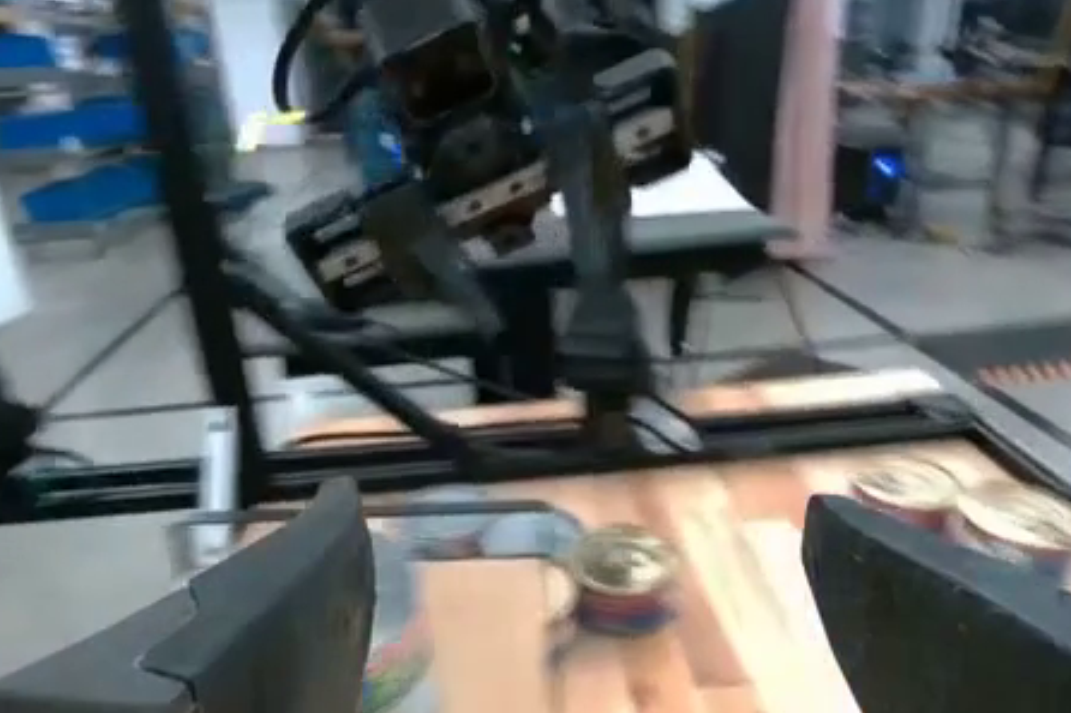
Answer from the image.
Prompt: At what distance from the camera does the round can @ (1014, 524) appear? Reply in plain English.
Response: In this image, the depth of the round can @ (1014, 524) is roughly 59.0 cm.

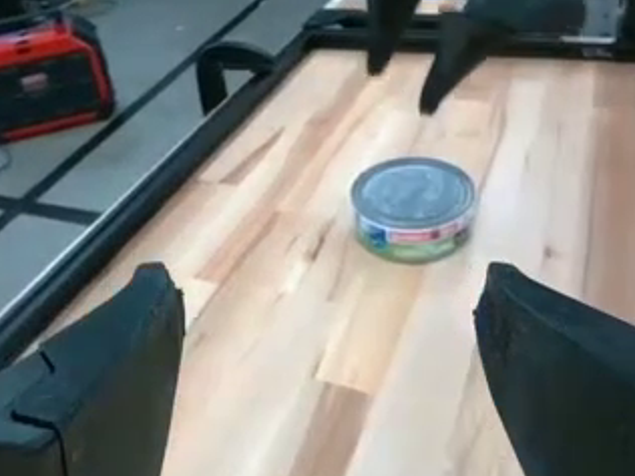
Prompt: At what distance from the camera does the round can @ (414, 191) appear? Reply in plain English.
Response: In this image, the depth of the round can @ (414, 191) is roughly 47.3 cm.

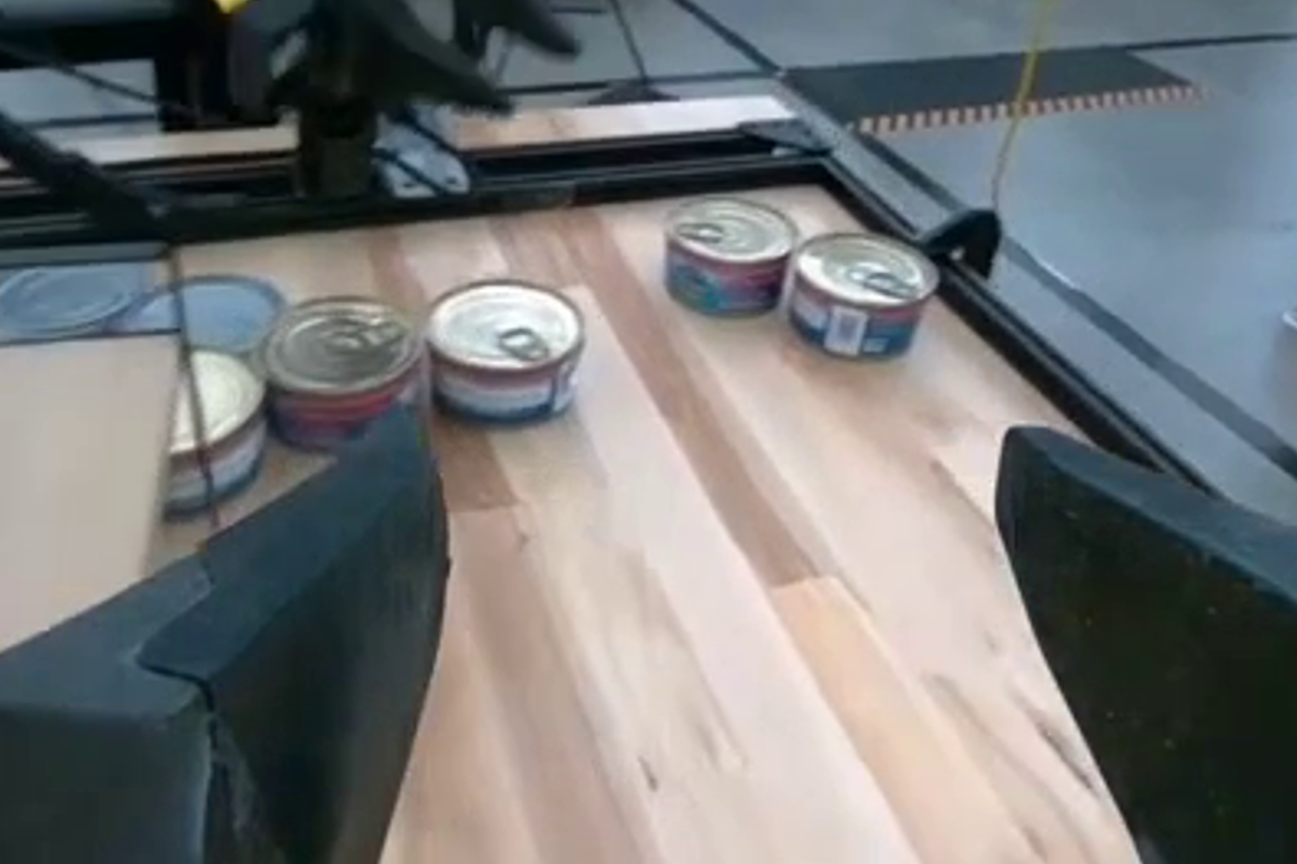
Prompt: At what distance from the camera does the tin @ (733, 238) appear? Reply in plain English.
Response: In this image, the depth of the tin @ (733, 238) is roughly 68.3 cm.

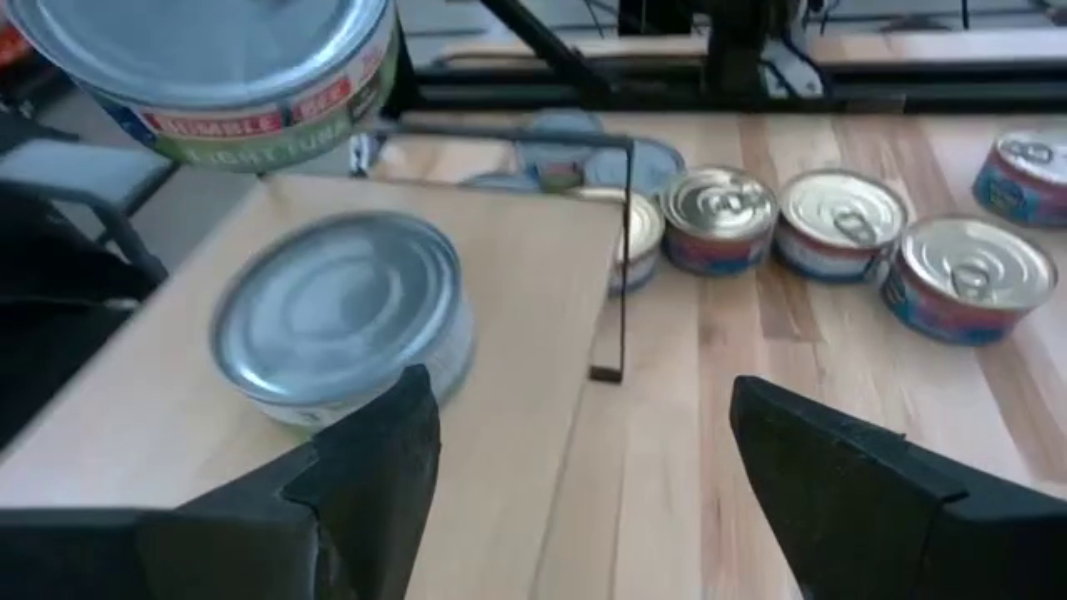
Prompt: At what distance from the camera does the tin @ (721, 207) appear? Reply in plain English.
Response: In this image, the depth of the tin @ (721, 207) is roughly 40.0 cm.

